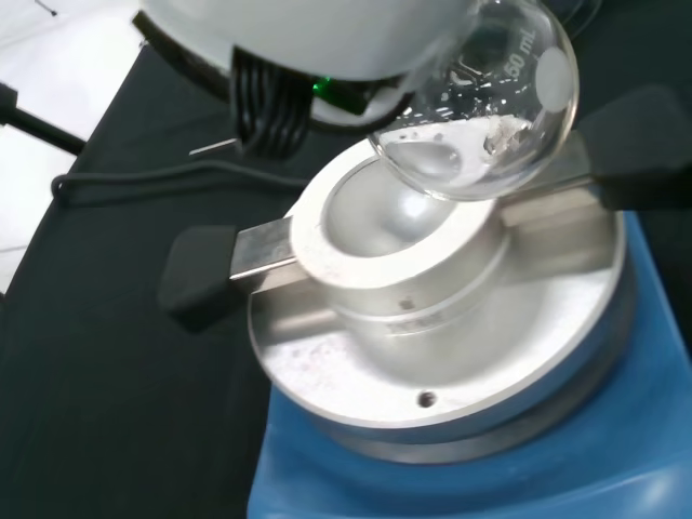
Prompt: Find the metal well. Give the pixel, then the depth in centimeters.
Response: x=394, y=221, 22.9 cm

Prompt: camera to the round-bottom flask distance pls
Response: 17.3 cm

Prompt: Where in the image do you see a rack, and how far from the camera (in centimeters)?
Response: The camera can't see the rack from here.

